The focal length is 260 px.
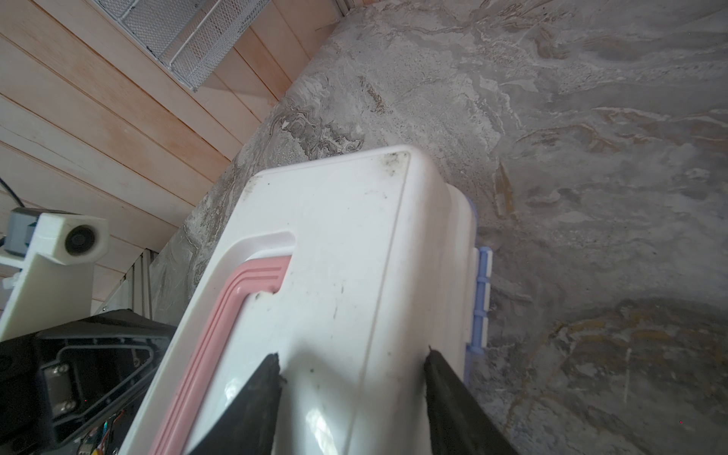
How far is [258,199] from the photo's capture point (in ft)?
0.521

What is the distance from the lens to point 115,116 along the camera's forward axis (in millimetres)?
486

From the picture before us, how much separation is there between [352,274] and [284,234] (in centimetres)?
5.0

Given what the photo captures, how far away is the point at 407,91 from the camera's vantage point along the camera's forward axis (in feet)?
1.111

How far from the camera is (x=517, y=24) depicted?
11.22 inches

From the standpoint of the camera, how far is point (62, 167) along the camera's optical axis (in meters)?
0.473

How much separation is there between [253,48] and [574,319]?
0.687 metres

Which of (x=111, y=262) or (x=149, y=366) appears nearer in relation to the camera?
(x=149, y=366)

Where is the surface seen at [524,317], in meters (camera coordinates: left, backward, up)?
(-0.117, -0.166, -0.058)

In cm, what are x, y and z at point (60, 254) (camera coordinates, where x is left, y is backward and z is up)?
(19.7, -17.4, -2.0)

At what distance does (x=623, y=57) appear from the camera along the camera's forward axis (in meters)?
0.207

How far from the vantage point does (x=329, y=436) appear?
0.077m

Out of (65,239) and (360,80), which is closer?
(65,239)

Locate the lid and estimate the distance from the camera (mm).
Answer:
[355, 236], 106 mm

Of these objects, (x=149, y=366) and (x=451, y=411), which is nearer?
(x=451, y=411)

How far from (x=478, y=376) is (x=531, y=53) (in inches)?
11.42

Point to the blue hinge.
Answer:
(482, 300)

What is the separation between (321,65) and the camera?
52.9 cm

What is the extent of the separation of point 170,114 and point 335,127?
15.21 inches
